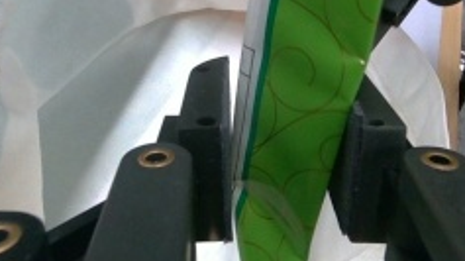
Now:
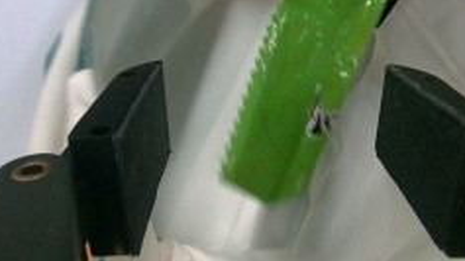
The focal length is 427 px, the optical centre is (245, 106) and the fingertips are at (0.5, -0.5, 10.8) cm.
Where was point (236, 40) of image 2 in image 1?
[178, 57]
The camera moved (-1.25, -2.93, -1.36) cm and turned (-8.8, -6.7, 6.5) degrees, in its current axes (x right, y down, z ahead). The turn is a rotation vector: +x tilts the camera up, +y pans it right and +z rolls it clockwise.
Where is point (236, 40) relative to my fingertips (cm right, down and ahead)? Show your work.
Same point in image 1: (178, 57)
Lens distortion: small
Without the rotation = (178, 57) rotated by (8.8, 6.7, -6.5) degrees = (218, -5)
Shift in y = -5 − 40 = -45 px
Pixels from centre = -5 − 106 = -111 px
Depth = (focal length × move down − pixels from centre × move ahead) ÷ shift = (427 × (-2.93) − (-111) × (-1.36)) ÷ (-45) = (-1251.11 − 150.96) ÷ (-45) = -1402.07 ÷ (-45) = 31.2 cm
Right of the camera = (x − centre x) × depth ÷ focal length = (236 − 245) × 31.2 ÷ 427 = -0.7 cm
Down from the camera = (y − centre y) × depth ÷ focal length = (40 − 106) × 31.2 ÷ 427 = -4.8 cm
Offset = (right, down, depth) − fingertips = (-0.7, -4.8, 31.2) − (0.5, -0.5, 10.8) = (-1.2, -4.3, 20.4) cm
Is that point where the fingertips would close? no
